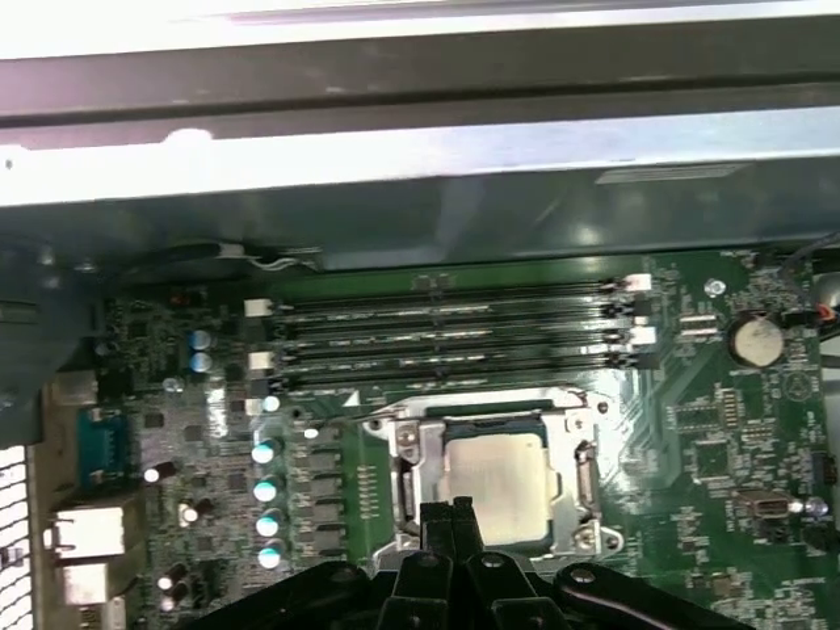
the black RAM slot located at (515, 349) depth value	215 millimetres
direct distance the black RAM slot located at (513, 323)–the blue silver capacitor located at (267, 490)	119 millimetres
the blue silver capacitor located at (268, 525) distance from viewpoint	203 millimetres
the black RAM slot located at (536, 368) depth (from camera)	215 millimetres
